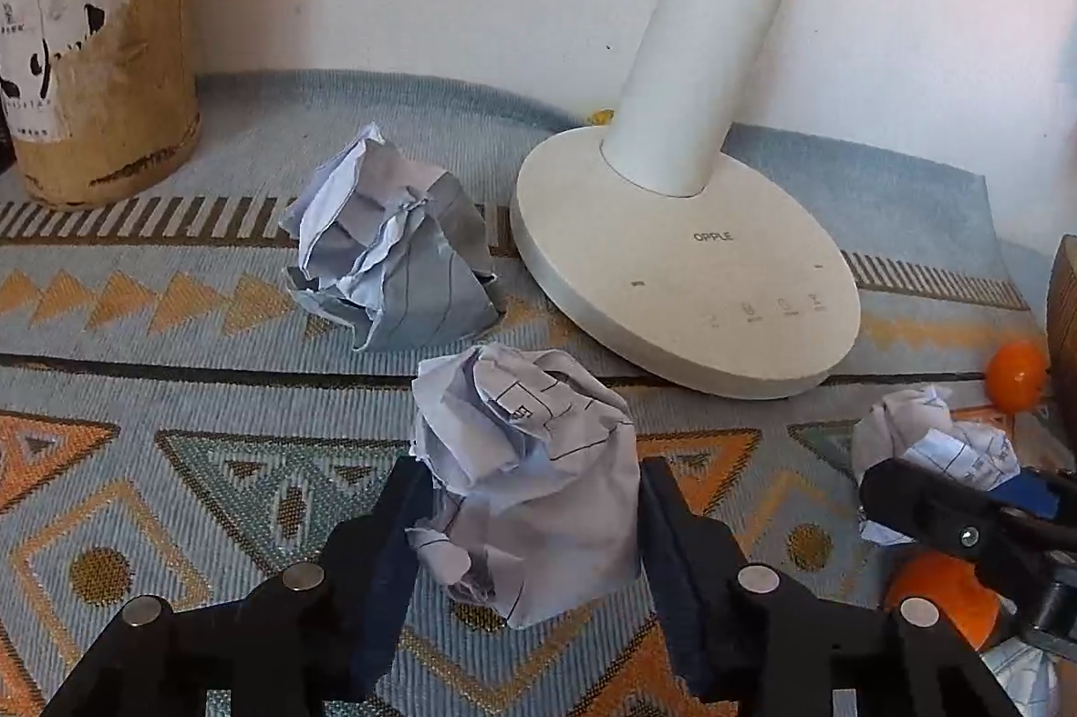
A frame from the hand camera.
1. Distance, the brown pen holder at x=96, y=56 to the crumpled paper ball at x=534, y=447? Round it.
roughly 20 cm
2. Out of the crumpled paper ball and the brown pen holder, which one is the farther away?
the brown pen holder
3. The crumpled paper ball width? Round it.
roughly 4 cm
